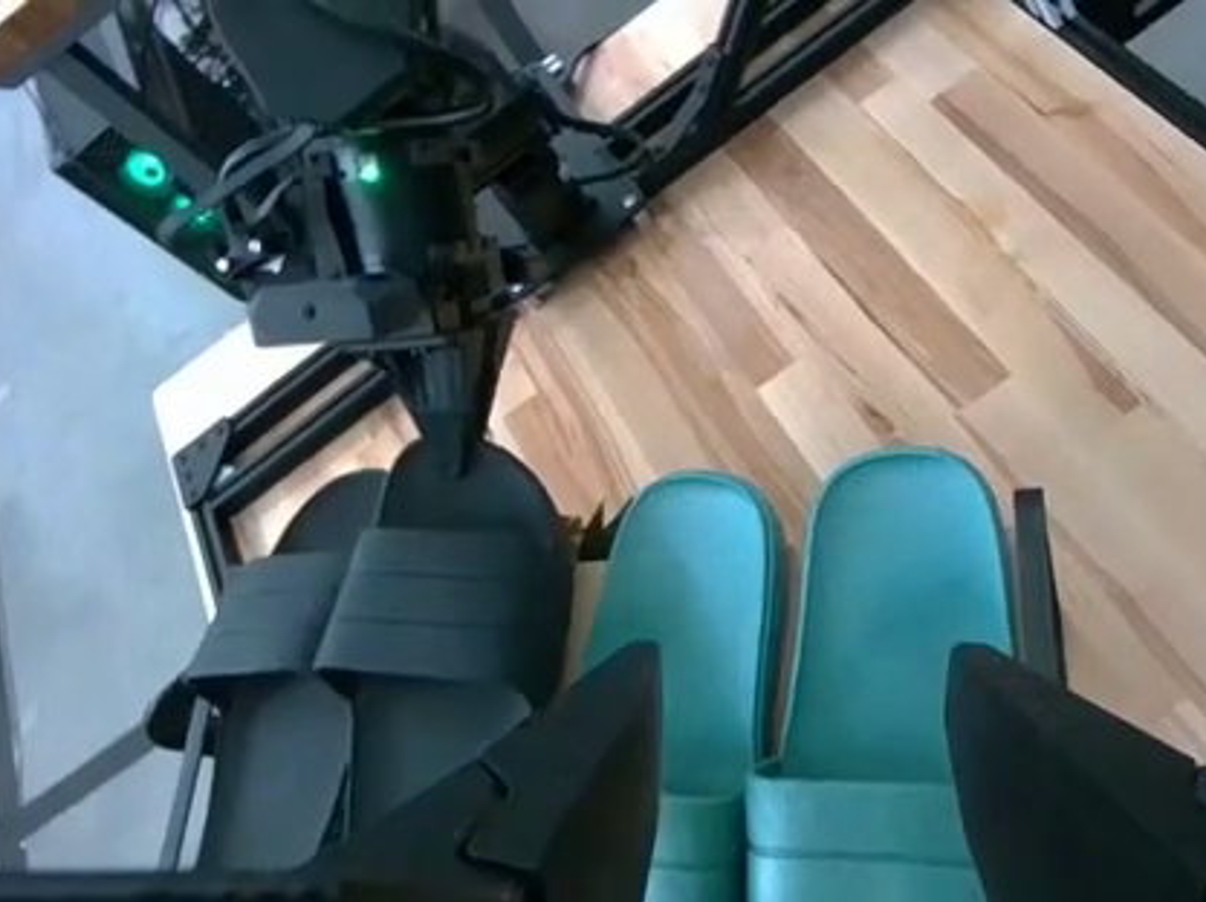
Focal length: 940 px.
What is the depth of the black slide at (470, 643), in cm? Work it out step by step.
Real size ≈ 10.2 cm
Edges: (332, 625), (561, 655)
Size in the image = √((561 - 332)² + (655 - 625)²) = 231 px
Distance from the camera = focal length · real size / size in the image = 940 · 10.2 / 231 = 41.5 cm
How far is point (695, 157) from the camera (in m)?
0.721
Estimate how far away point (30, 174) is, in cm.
284.4
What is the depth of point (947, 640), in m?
0.348
